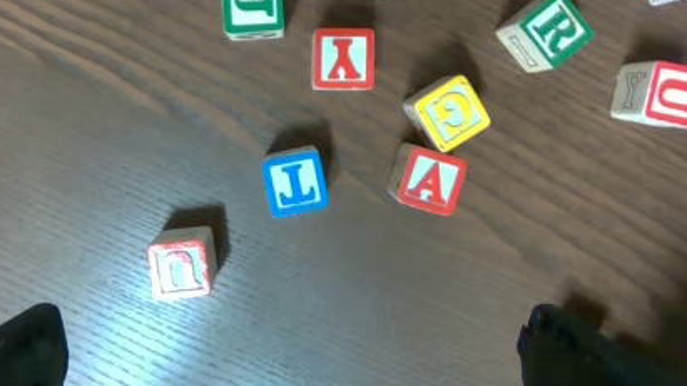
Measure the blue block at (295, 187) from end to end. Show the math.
Real size ~ 3.2 cm
Endpoints: (288, 152), (301, 213)
Apparent size = sqrt((301 - 288)**2 + (213 - 152)**2) = 62 px
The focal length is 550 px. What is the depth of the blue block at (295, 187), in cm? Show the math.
Depth = focal length * real size / apparent size = 550 * 3.2 / 62 = 28.4 cm
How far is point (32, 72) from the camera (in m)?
0.30
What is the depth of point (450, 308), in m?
0.32
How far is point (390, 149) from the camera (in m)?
0.31
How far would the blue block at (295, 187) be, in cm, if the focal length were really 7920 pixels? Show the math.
Depth = focal length * real size / apparent size = 7920 * 3.2 / 62 = 408.8 cm
